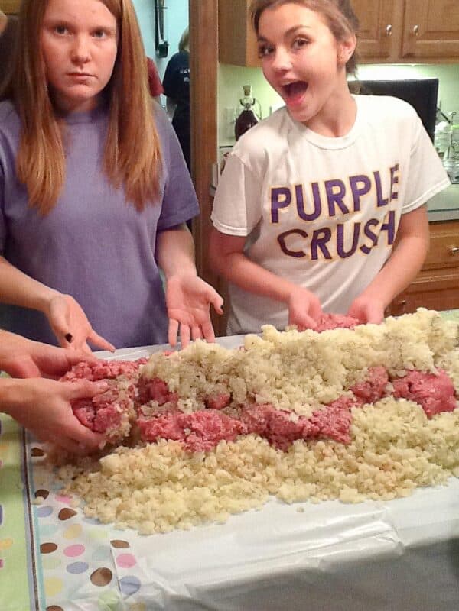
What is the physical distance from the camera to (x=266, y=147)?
3.85 ft

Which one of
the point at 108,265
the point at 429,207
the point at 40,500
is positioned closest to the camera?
the point at 40,500

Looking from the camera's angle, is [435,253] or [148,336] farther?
[435,253]

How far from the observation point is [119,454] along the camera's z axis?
0.72 m

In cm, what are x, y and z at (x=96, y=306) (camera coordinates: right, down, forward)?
(-24, 0, 120)

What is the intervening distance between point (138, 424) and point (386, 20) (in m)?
1.95

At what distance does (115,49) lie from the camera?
107cm

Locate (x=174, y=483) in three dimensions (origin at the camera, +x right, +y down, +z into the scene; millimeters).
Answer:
(-58, 189, 696)

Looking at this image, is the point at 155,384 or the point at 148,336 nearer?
the point at 155,384

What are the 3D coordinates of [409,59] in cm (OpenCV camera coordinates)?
(64, -87, 232)

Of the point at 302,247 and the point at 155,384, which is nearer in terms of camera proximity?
the point at 155,384

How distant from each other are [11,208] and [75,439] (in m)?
0.52

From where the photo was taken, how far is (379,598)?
2.16ft

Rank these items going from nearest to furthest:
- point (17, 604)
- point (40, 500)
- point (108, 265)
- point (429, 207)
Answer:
point (17, 604), point (40, 500), point (108, 265), point (429, 207)

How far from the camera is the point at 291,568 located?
60 cm

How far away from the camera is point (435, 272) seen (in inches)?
92.3

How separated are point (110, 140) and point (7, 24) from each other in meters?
0.32

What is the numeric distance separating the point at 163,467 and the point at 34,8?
0.75m

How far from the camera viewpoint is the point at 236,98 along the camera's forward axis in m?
2.36

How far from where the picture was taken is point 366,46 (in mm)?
2234

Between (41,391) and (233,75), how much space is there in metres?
1.85

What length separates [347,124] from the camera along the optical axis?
1228 mm

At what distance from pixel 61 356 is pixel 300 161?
587mm
